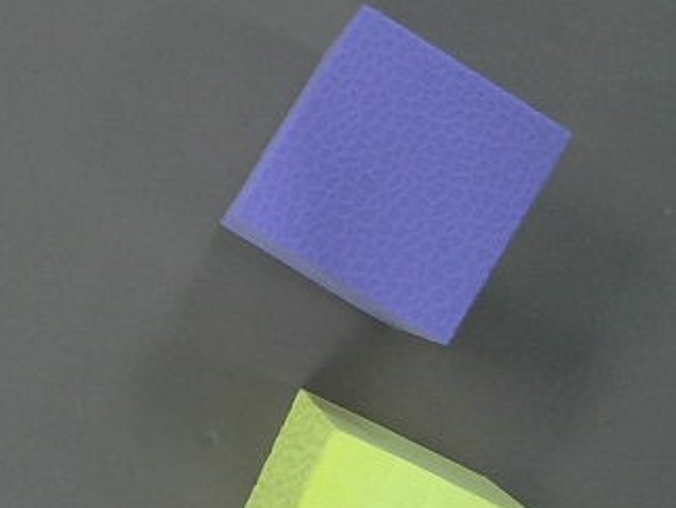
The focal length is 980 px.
<question>What distance separates the spot at pixel (413, 289) from the camera? No need to be exact.</question>
<answer>Around 24 centimetres.</answer>
<question>Estimate how far from the lens the spot at pixel (152, 85) is. No need to be exact.</question>
<answer>Around 29 centimetres.</answer>
<question>Please give distance of the spot at pixel (594, 245) from the spot at pixel (137, 376). No need to be exact.</question>
<answer>Around 14 centimetres.</answer>
<question>How far back from the lens is the spot at pixel (630, 454)? No need to be exact.</question>
<answer>Around 31 centimetres.</answer>
<question>Where along the depth axis is the spot at pixel (594, 245), counting from the camera? No need to be exact.</question>
<answer>Around 31 centimetres.</answer>
<question>Please compute the straight-line distance between the spot at pixel (413, 289) and the spot at pixel (127, 45). No need to be exact.</question>
<answer>Around 12 centimetres.</answer>
<question>does the spot at pixel (403, 363) exceed 65 centimetres in distance from the camera</question>
<answer>No.</answer>
